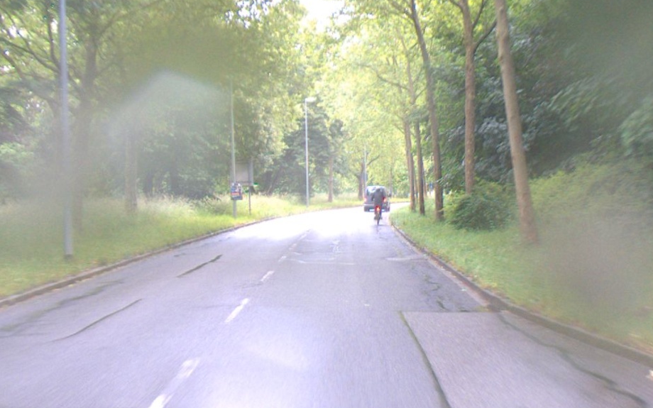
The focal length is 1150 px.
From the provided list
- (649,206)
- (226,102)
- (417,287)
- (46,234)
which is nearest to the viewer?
(417,287)

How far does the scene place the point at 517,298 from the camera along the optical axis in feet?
49.1

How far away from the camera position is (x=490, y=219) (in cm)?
3218

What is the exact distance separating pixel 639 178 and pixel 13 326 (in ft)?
45.4

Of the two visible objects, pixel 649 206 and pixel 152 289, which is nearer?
pixel 152 289

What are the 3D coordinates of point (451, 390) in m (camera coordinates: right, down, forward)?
(1.01, 1.43, 9.24)

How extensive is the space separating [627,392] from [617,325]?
2.39 meters

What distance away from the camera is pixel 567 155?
38.9 metres

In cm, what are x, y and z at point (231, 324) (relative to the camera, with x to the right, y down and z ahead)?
(-115, 139, 1391)

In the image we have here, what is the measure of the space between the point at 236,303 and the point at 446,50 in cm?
2975

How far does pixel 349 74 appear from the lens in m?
65.6

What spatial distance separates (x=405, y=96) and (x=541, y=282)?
48220 millimetres

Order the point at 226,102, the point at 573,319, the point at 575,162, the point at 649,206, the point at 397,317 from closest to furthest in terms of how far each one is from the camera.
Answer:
the point at 573,319, the point at 397,317, the point at 649,206, the point at 575,162, the point at 226,102

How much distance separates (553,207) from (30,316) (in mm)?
16210

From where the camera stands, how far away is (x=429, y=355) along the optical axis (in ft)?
36.8

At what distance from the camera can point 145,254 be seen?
96.3 ft

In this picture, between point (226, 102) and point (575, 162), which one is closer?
point (575, 162)

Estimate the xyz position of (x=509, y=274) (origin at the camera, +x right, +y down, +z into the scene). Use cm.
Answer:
(266, 98, 1662)

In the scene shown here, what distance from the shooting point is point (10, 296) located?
674 inches

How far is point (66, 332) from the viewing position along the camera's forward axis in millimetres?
13824

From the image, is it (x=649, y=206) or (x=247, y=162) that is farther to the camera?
(x=247, y=162)

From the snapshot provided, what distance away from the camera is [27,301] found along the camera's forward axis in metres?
17.9

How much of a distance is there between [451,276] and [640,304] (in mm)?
9687
